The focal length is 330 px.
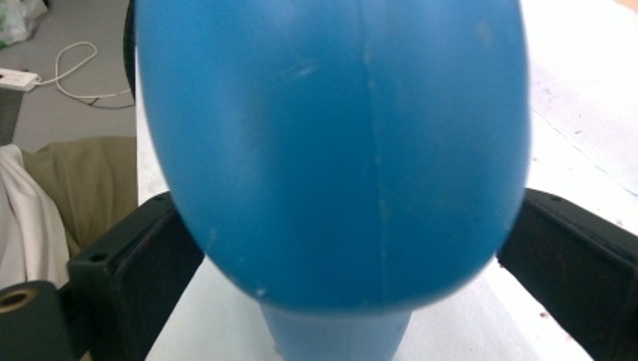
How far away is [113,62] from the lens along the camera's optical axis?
118.5 centimetres

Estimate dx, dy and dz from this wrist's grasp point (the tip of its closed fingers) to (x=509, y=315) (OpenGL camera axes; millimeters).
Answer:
(91, -64, -58)

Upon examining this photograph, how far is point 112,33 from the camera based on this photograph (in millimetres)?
1303

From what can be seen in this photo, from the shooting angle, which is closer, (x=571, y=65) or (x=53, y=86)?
(x=571, y=65)

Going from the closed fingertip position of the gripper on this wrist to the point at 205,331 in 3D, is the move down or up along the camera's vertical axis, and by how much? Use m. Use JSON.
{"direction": "down", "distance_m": 0.073}

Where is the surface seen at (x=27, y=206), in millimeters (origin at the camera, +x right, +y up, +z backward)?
(-236, -22, -264)

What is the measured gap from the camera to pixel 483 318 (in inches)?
6.67

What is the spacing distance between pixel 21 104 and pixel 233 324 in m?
1.318

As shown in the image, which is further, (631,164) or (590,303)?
(631,164)

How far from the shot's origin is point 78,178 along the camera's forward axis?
31.8 centimetres

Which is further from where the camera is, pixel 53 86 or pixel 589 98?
pixel 53 86

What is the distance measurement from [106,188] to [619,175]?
1.411ft

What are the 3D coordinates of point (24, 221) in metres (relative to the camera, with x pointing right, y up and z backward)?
(-0.231, -0.033, -0.256)

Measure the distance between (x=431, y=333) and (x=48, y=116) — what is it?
128.1cm

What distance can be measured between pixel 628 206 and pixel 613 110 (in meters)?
0.096

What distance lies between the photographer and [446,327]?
168mm

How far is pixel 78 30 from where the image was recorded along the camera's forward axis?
1.324 meters

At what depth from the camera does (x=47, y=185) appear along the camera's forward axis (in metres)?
0.300

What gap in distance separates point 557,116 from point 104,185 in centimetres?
41.2

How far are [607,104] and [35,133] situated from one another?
1.306 metres

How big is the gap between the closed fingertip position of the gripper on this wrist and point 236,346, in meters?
0.108

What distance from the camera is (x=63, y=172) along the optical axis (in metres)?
0.313

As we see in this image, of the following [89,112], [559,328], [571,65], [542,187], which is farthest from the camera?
[89,112]

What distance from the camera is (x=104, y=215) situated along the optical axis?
1.042ft

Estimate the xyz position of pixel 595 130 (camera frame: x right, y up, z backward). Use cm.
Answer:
(20.9, 3.8, -24.5)

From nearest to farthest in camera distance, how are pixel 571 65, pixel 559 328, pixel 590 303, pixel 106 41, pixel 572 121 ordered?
pixel 590 303
pixel 559 328
pixel 572 121
pixel 571 65
pixel 106 41

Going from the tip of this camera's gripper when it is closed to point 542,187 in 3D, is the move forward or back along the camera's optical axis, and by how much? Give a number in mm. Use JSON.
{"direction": "forward", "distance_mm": 104}
